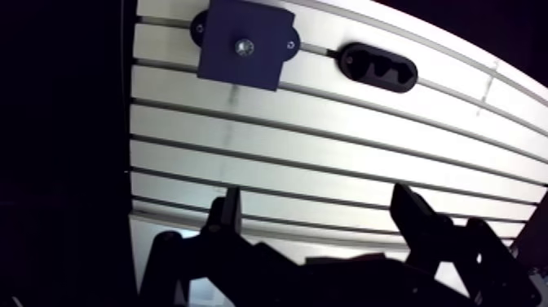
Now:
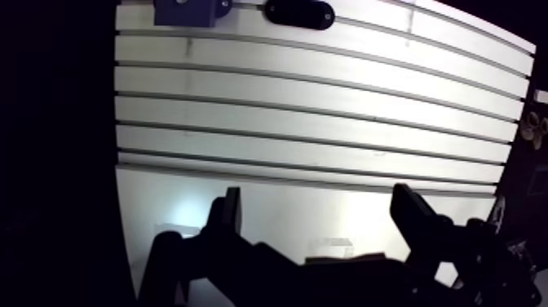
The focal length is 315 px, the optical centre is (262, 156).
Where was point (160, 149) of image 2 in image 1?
[184, 201]
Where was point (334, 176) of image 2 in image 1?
[371, 236]
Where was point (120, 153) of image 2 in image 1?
[134, 202]
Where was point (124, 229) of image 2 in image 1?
[136, 270]
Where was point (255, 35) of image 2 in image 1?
[320, 88]
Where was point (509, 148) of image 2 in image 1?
[534, 208]
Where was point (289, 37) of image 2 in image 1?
[359, 95]
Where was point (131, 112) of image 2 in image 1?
[150, 159]
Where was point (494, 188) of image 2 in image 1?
[511, 241]
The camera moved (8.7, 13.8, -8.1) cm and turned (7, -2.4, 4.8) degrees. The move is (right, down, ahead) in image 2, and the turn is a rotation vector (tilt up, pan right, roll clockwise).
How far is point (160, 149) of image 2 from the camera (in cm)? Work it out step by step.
Same point in image 1: (184, 201)
Lens distortion: small
With the camera's turn undone = (184, 201) rotated by (-7, 2.4, -4.8) degrees = (202, 247)
Parallax in y = 247 − 149 = 98 px
Pixels from centre = 247 − 156 = 91 px
Depth = (focal length × move down − pixels from centre × move ahead) / parallax = (315 × 13.8 − 91 × (-8.1)) / 98 = (4347 − (-737.1)) / 98 = 5084.1 / 98 = 51.9 cm
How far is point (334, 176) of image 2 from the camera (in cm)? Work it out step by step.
Same point in image 1: (371, 236)
Lens distortion: too large to triangulate
Depth by eye ≈ 54.1 cm
